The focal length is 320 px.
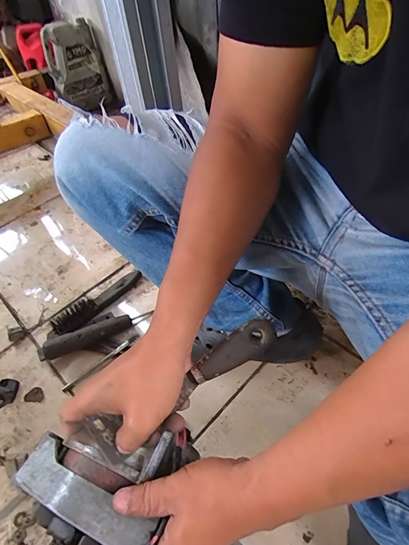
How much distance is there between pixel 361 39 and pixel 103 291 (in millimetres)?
654

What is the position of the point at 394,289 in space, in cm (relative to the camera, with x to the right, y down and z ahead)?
(16.5, 1.5, 27.7)

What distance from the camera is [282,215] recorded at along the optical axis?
0.354 meters

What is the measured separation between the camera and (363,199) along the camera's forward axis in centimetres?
26.6

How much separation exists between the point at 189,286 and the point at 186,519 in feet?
0.583

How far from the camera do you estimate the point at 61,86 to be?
1.324 meters

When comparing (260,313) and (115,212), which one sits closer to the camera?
(115,212)

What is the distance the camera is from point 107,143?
0.354m

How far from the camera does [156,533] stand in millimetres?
256

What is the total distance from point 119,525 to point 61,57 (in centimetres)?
148.7

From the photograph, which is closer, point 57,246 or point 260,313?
point 260,313

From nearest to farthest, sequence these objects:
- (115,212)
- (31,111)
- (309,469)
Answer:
(309,469)
(115,212)
(31,111)

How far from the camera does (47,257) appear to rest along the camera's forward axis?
827 mm

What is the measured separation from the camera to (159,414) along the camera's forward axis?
0.869 feet

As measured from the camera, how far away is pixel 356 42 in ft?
0.719

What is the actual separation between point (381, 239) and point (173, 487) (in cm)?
28.5

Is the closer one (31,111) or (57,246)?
(57,246)

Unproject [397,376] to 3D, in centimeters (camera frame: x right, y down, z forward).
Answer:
(11.4, 6.1, 18.8)

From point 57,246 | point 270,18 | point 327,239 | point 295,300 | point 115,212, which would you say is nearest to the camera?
point 270,18

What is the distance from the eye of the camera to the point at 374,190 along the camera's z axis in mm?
253

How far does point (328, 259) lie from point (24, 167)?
3.808ft

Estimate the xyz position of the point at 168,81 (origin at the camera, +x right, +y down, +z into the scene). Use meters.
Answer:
(-0.083, -0.449, 0.748)

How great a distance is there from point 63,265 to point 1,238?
24.8 centimetres
